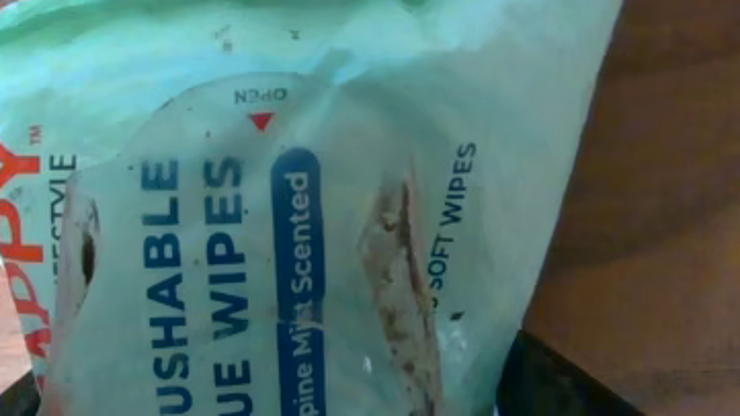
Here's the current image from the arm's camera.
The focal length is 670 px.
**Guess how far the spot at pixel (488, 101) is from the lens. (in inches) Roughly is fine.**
It's about 3 inches away.

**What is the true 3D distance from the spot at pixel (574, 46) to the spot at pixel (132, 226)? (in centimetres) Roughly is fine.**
5 centimetres

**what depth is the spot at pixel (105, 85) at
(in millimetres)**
It's roughly 70 millimetres from the lens.

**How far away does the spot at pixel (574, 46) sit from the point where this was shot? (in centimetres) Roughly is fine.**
Estimated at 8 centimetres.

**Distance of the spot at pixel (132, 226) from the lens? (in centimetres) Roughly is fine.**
7 centimetres.

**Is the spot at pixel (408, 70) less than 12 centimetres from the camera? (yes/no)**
Yes

